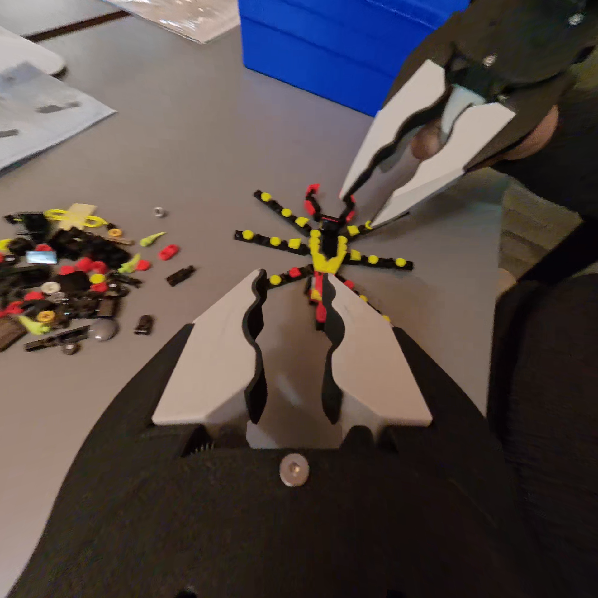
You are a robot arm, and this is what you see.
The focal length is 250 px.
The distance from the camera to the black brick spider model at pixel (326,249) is 206 mm.
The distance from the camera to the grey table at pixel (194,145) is 264 mm.
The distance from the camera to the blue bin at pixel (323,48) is 307 mm.
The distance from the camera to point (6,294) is 163 mm.
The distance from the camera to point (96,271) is 180 mm.
